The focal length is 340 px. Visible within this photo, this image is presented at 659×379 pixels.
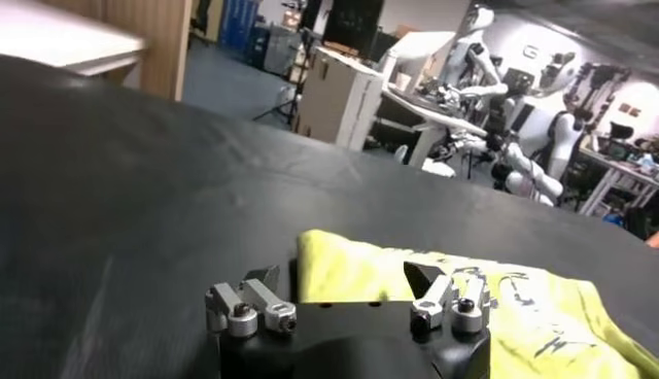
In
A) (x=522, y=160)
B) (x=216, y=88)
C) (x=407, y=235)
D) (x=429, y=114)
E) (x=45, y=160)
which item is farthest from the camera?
(x=216, y=88)

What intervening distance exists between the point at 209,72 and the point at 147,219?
4828mm

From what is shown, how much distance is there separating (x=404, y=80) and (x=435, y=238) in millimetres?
1614

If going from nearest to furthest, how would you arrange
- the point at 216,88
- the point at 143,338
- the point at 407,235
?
the point at 143,338 < the point at 407,235 < the point at 216,88

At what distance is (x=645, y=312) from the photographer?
0.405 meters

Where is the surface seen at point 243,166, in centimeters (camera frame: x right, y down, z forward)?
(-10.4, -2.9, 40.6)

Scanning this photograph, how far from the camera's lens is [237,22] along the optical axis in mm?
6707

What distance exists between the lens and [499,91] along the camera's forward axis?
259.9 centimetres

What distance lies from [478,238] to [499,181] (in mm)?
1930

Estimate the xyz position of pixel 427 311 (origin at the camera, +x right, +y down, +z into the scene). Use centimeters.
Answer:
(4.7, 5.8, 16.1)

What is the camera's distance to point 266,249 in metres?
0.281

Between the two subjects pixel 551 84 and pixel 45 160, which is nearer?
pixel 45 160

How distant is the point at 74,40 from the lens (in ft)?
2.305

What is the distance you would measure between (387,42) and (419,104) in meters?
2.481

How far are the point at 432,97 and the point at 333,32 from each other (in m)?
1.038

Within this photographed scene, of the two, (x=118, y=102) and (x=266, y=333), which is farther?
(x=118, y=102)

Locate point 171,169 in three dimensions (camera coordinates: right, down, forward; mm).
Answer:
(-162, -22, 346)

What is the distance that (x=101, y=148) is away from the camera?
0.338 m

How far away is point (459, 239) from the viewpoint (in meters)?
0.419

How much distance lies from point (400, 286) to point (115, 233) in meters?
0.209

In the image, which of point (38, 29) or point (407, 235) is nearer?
point (407, 235)

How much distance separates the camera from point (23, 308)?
175 mm

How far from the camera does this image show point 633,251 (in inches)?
24.25
